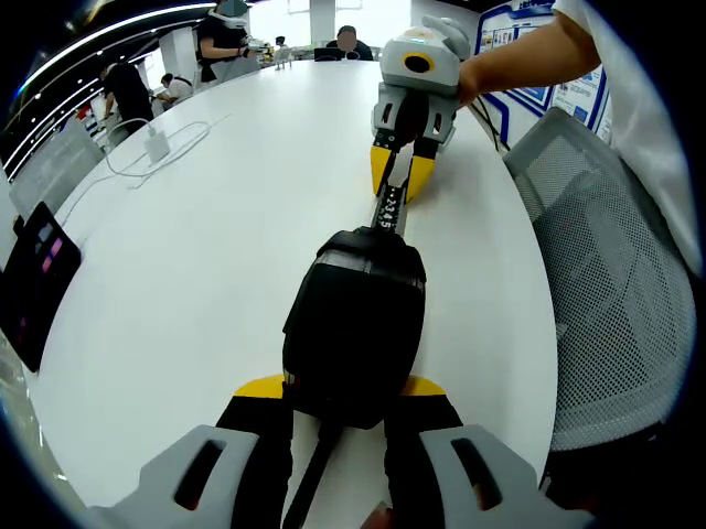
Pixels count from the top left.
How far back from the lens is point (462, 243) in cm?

The camera is separated from point (462, 243) by 19.8 cm.

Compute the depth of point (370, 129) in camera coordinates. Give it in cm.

The distance from the camera to point (370, 129) is 33.3 cm.

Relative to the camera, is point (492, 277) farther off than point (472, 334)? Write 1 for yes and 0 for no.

1

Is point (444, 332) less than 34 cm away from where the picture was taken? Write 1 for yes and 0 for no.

1

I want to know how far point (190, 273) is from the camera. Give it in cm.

Point (190, 273) appears at a camera distance of 17.2 cm.

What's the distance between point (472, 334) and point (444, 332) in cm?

Point (444, 332) lies at a distance from point (472, 334) of about 2.4 cm.

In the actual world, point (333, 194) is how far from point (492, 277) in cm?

From point (333, 194) to point (492, 277) it is 17.3 cm.

